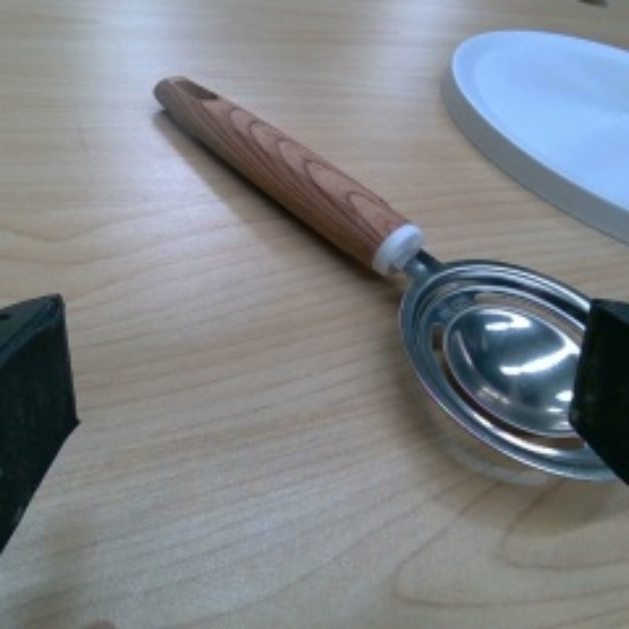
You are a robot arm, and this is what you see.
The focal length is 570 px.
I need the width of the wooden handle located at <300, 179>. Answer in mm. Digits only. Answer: 19
